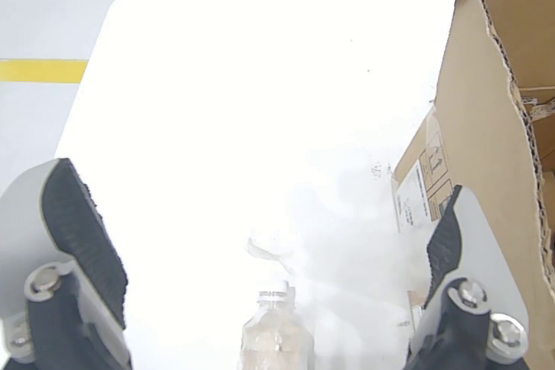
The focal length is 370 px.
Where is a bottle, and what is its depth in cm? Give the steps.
Position in the image: (275, 339)
Endpoints: (241, 342), (312, 347)
Size in the image = sqrt((312 - 241)^2 + (347 - 342)^2) = 71 px
Physical size ≈ 6.8 cm
Distance = focal length * physical size / size in the image = 370 * 6.8 / 71 = 35.4 cm
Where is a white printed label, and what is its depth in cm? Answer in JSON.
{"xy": [412, 196], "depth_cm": 35.3}
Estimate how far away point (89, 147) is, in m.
0.457
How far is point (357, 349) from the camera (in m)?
0.355
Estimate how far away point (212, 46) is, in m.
0.505
